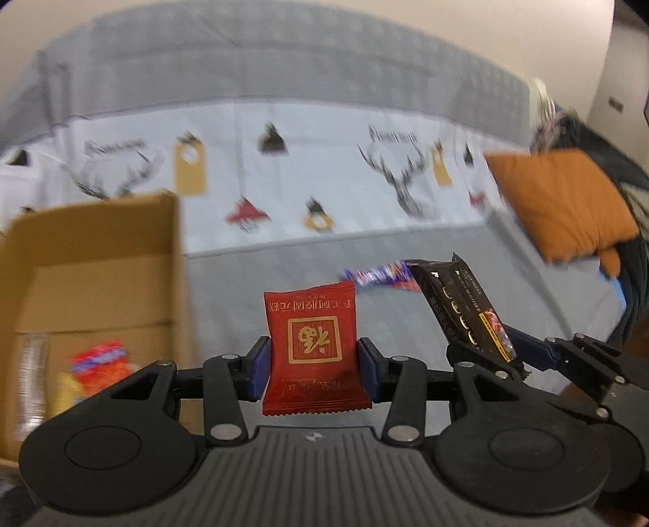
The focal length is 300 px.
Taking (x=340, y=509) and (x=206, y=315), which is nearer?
(x=340, y=509)

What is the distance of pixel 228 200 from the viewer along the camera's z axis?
0.526 metres

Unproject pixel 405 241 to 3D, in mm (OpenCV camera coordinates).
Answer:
(170, -61, 583)

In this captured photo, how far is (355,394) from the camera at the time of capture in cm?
13.0

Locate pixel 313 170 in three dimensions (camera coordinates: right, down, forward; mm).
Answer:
(-13, -205, 590)

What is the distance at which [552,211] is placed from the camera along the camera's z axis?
0.670 metres

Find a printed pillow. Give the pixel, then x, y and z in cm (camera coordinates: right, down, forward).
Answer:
(304,178), at (-3.0, -18.5, 58.2)

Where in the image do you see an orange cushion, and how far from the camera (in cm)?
[564, 203], 66.8 cm

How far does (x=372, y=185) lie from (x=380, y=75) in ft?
0.931

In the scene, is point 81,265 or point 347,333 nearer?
point 347,333

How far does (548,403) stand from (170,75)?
2.228 feet

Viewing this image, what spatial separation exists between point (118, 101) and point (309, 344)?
0.606 metres

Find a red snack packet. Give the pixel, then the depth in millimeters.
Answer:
(312, 349), 139 millimeters

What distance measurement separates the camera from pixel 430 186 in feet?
2.283

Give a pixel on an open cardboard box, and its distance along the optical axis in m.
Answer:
[101,260], 0.370 m

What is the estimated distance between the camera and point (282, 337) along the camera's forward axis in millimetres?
141

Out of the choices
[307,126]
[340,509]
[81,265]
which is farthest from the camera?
[307,126]

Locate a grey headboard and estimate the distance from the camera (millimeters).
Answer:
[284, 61], 522 millimeters

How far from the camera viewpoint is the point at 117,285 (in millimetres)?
350

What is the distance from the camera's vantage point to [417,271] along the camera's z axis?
21.7cm

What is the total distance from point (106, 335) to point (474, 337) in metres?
0.383

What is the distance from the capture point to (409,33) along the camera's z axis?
576 mm
